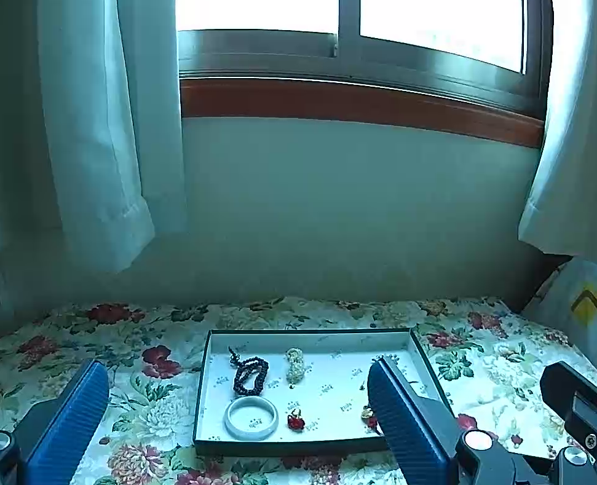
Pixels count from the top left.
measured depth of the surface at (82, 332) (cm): 58.9
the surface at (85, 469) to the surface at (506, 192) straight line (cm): 96.7
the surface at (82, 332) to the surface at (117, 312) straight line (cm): 8.8
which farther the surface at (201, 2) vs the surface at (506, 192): surface at (506, 192)
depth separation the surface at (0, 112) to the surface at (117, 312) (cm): 20.7
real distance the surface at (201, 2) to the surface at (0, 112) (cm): 46.4
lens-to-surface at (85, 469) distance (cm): 33.5
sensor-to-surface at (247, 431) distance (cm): 42.5
